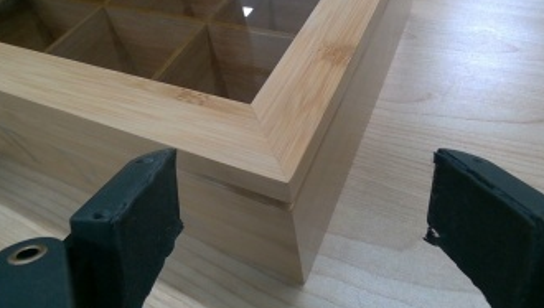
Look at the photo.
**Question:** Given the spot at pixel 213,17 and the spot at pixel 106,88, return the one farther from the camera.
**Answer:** The spot at pixel 213,17.

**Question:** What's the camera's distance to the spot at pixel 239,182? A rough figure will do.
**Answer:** 4 in.

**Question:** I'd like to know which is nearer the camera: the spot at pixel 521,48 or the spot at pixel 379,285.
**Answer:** The spot at pixel 379,285.

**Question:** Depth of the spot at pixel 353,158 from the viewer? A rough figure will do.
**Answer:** 8 in.

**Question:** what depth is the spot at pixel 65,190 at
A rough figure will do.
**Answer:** 9 in.

